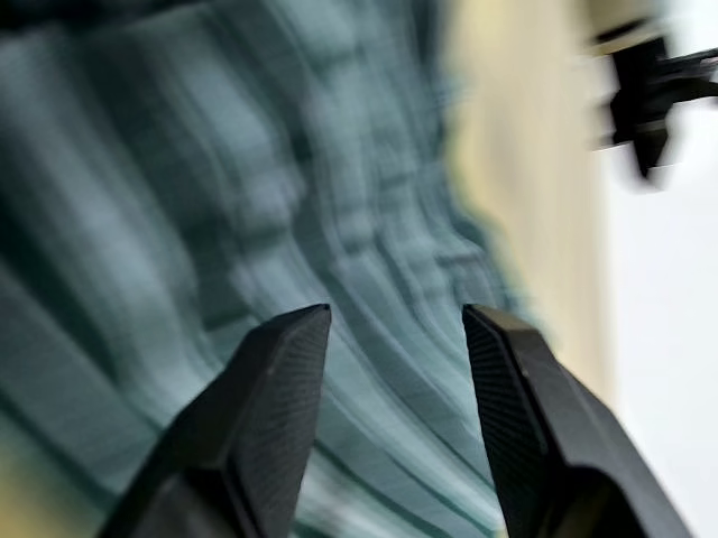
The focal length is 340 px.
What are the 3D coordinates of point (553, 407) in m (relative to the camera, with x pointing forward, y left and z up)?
(0.058, -0.032, -0.020)

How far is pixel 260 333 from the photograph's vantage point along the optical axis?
2.83 inches

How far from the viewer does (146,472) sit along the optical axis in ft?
0.170

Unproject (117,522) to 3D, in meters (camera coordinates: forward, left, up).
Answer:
(0.045, 0.033, -0.032)

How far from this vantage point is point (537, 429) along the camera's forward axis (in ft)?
0.186

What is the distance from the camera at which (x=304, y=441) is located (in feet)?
0.270

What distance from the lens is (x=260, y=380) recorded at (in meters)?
0.061

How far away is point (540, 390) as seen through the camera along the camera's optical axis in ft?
0.197

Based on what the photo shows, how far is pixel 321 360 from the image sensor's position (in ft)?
0.309

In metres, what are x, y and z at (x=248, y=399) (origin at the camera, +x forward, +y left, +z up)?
(0.059, 0.020, -0.020)

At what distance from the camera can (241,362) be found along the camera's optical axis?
63 millimetres

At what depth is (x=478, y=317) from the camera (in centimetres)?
8.5
